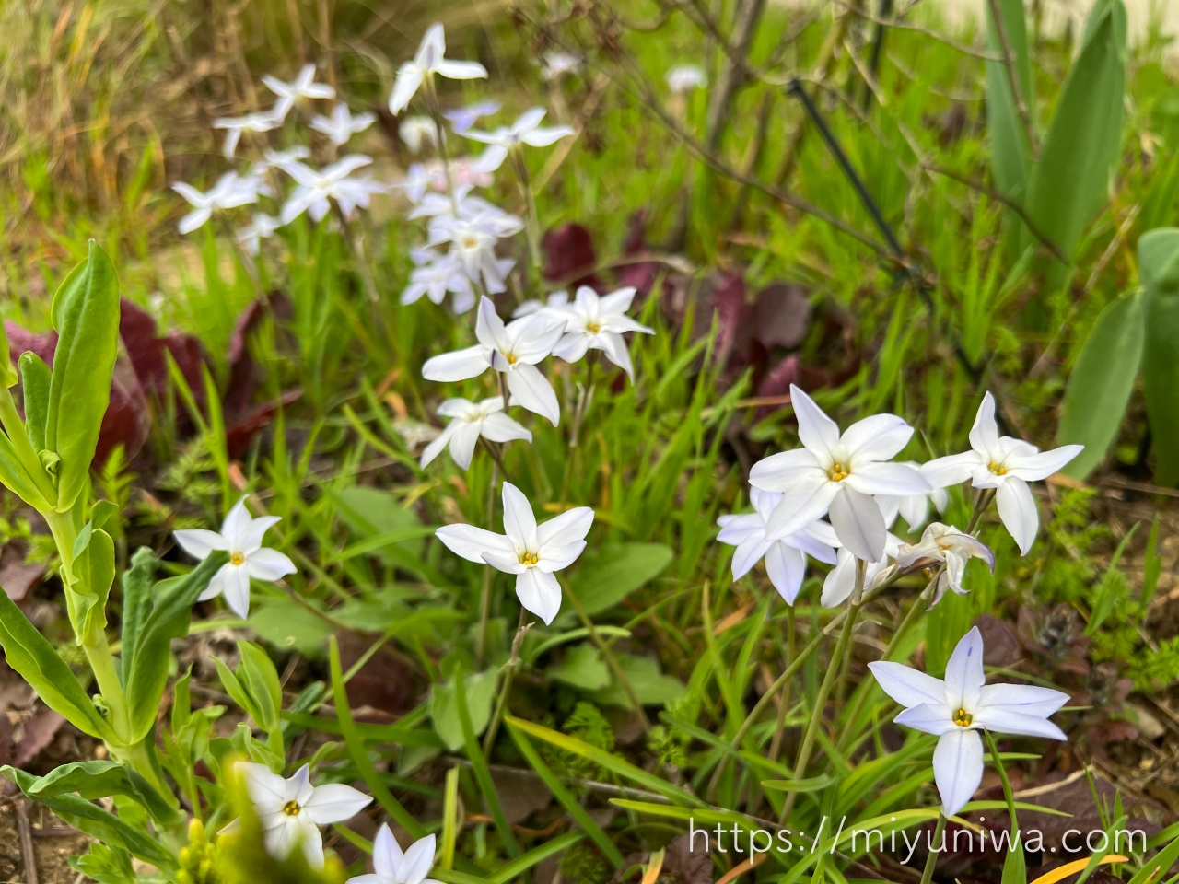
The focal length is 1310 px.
is the white star-shaped flower at pixel [964, 715] thinner than 2 cm across
no
Find the depth of the white star-shaped flower at pixel [964, 715]. Use centimetres.
25
Longest side of the green strap-shaped leaf at pixel [80, 370] — how long, in centimetres?
6
Would the green strap-shaped leaf at pixel [80, 370] make it through a 3 cm-wide passage?
yes
Depth estimate for the white flower petal at pixel [1018, 724], please. Use centimetres.
24
What's the biggest dimension of the white flower petal at pixel [1018, 724], in centimetres?
2
